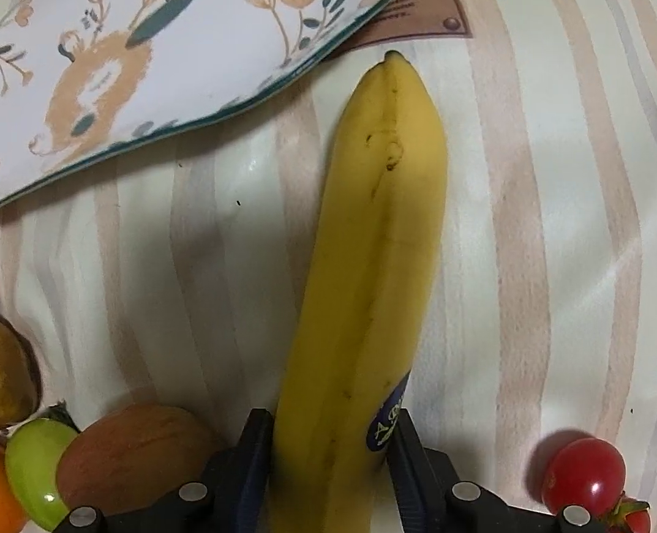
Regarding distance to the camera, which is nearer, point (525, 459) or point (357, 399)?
point (357, 399)

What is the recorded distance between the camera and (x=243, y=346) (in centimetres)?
11.3

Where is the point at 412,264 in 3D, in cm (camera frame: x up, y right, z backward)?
(0.1, 1.8, -7.9)

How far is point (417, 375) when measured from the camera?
106mm

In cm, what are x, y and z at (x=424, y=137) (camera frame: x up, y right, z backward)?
(2.9, 2.1, -7.9)

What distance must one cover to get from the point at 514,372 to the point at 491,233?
4.1 cm

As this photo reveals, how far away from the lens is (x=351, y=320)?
0.080 m

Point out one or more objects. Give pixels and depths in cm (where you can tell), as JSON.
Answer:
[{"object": "flowered plate", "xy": [147, 60]}, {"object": "kiwi", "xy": [135, 452], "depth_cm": 8.5}, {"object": "green fruit", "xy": [37, 470]}]

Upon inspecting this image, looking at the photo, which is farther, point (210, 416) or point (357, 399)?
point (210, 416)

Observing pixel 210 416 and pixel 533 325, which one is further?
pixel 210 416

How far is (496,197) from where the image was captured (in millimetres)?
96

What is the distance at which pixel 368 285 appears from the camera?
0.079 metres

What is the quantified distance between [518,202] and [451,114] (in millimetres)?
30

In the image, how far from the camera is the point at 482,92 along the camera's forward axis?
92 millimetres

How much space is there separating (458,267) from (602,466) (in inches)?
3.05

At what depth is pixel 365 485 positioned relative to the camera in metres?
0.084

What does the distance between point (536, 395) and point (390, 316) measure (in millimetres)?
61

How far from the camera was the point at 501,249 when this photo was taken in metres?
0.097
